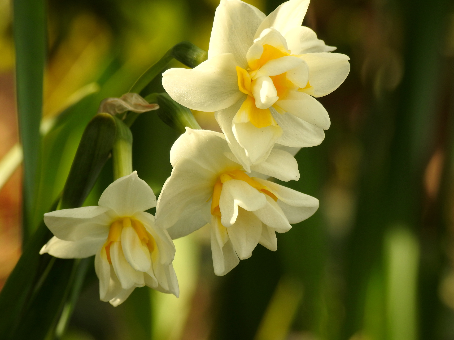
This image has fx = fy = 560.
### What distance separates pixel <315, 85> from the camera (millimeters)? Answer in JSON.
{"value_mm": 142}

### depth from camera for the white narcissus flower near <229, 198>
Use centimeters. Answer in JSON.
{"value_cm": 13.9}

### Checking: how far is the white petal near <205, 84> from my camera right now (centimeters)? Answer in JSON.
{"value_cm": 13.3}

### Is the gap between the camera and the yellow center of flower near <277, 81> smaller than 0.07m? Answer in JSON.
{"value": false}

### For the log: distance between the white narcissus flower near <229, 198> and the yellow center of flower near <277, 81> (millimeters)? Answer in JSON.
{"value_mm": 31}

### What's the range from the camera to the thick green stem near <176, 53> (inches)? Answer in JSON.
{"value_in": 5.7}

